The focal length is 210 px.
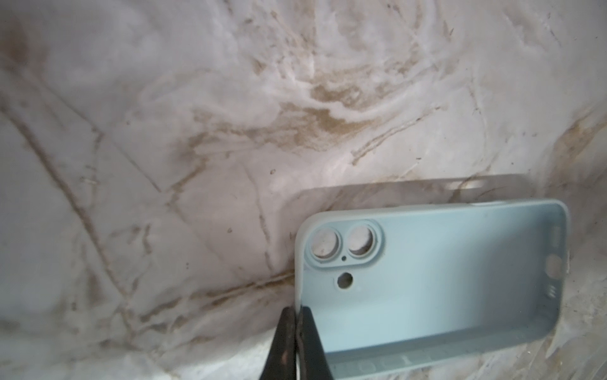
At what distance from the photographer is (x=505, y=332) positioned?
137 mm

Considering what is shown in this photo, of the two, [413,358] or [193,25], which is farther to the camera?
[413,358]

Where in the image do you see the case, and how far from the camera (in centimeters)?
(427, 280), 11.4 centimeters

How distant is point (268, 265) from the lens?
3.75 inches

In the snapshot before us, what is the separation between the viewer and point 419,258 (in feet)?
0.363

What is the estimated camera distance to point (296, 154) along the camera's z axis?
92mm

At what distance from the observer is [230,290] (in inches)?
3.65

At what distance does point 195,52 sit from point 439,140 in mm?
116

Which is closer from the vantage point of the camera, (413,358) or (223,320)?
(223,320)

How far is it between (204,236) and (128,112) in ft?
0.163

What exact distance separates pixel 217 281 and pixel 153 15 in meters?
0.096

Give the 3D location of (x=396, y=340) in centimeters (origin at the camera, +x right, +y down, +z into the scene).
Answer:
(5.3, 7.1, 11.6)

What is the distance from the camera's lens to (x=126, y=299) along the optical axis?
0.084 m

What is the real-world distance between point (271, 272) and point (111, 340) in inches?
2.63

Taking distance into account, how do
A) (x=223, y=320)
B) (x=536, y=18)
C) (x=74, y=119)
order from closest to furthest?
(x=74, y=119) < (x=223, y=320) < (x=536, y=18)

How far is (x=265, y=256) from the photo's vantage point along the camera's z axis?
0.094 m

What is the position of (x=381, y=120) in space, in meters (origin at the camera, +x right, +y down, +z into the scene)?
(0.039, -0.035, 0.100)

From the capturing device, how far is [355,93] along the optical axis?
3.76 inches
